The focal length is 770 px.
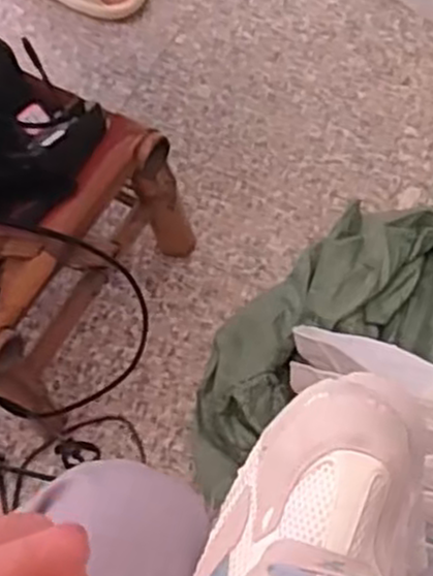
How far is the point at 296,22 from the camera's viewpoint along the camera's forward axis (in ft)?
3.873

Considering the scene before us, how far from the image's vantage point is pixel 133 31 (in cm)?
120.1

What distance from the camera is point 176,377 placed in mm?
930

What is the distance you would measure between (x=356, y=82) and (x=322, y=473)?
0.847 metres

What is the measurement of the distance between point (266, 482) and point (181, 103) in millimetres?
817

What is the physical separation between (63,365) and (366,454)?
627 mm

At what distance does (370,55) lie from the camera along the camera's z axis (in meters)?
1.135

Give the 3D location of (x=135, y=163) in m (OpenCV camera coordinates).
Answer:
(-0.078, -0.121, 0.782)

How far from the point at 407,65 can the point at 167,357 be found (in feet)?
1.812

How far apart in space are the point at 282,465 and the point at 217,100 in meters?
0.818

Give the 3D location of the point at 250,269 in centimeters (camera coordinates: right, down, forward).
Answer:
(4.5, -2.1, 98.9)

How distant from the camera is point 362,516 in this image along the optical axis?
36.4 centimetres

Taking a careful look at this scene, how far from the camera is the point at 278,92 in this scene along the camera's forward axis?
3.693 feet

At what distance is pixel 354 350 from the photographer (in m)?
0.875

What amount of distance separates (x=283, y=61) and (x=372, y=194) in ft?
0.864

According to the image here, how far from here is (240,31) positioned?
46.55 inches

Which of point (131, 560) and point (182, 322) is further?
point (182, 322)

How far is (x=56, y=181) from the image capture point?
731 millimetres

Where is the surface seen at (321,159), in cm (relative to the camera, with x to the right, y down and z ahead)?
(14.5, -17.3, 106.0)
